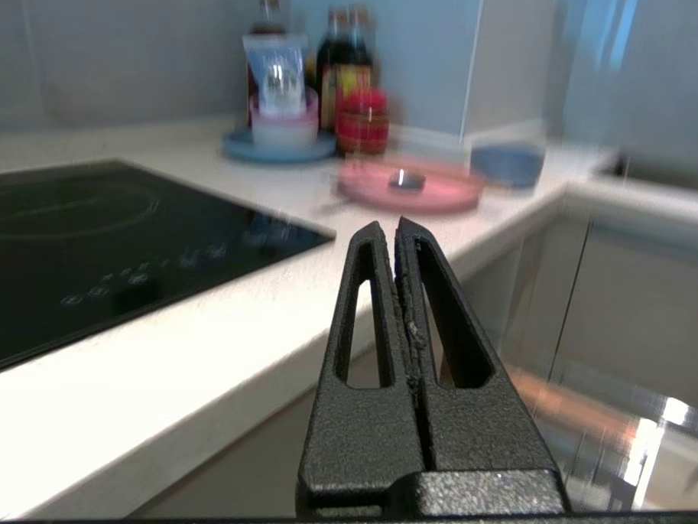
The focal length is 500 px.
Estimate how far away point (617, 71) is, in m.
1.265
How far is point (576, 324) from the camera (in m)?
0.860
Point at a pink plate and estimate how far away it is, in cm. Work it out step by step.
Position in the image: (450, 192)
Edge pixels: (338, 179), (481, 193)
Size in the image = √((481 - 338)² + (193 - 179)²) = 144 px
Physical size ≈ 18.6 cm
Distance from the camera = focal length · physical size / size in the image = 500 · 18.6 / 144 = 64.6 cm
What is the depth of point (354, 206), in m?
0.614
